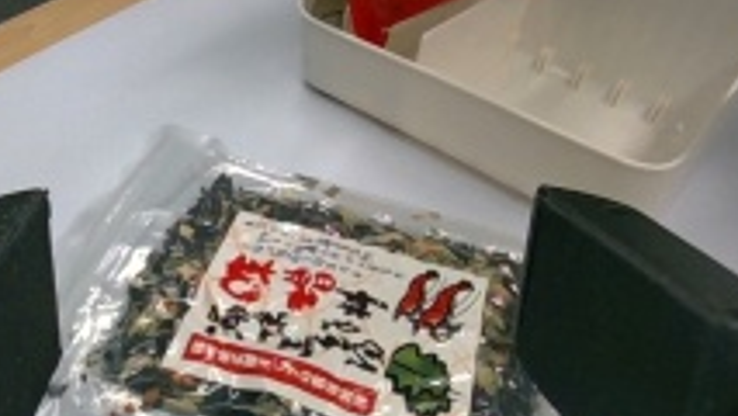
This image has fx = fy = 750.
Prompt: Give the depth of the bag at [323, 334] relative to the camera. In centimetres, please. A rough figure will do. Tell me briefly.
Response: The camera is separated from the bag at [323, 334] by 31cm.

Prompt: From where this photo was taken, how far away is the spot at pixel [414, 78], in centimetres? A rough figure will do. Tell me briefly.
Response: The spot at pixel [414, 78] appears at a camera distance of 41cm.

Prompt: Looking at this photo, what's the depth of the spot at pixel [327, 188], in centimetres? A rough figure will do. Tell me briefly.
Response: The range from the camera to the spot at pixel [327, 188] is 38cm.

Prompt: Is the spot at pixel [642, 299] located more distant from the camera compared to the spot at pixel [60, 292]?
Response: no

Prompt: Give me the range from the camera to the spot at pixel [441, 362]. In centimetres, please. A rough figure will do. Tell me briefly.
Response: The depth of the spot at pixel [441, 362] is 31cm.

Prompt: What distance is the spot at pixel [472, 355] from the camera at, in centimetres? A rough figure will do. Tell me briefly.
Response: Relative to the camera, the spot at pixel [472, 355] sits at a depth of 31cm.

